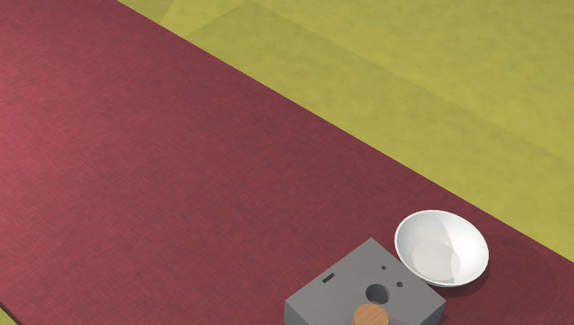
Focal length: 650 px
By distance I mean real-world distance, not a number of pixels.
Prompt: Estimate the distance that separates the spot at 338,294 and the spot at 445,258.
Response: 19 cm

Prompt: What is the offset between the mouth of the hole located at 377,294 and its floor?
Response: 4 cm

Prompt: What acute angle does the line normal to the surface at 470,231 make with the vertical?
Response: 64°

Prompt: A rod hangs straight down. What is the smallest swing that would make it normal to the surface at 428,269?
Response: 0°

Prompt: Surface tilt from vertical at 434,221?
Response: 33°

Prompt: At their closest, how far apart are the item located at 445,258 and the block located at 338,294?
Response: 1 cm

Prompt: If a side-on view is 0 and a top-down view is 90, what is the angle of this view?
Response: 45°

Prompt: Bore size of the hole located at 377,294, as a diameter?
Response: 3 cm

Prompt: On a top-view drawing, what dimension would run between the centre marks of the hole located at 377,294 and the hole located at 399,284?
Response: 3 cm

